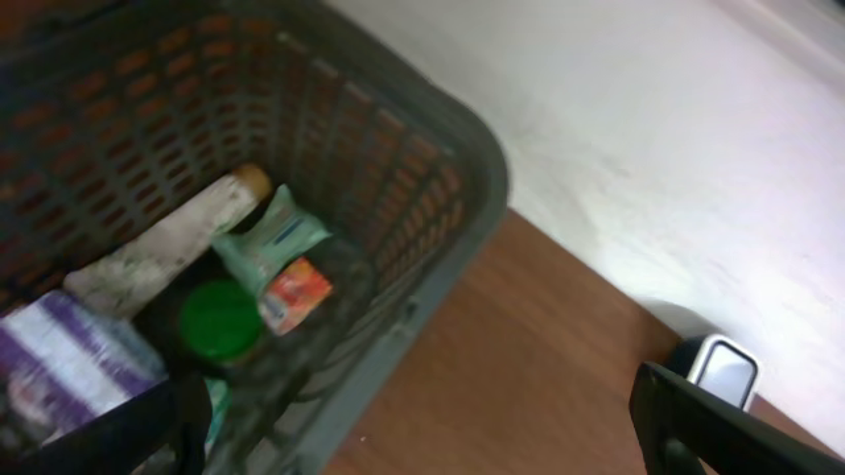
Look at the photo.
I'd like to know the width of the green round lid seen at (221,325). About 7.0 centimetres across.
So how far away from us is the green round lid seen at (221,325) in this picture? It's about 37.1 centimetres away.
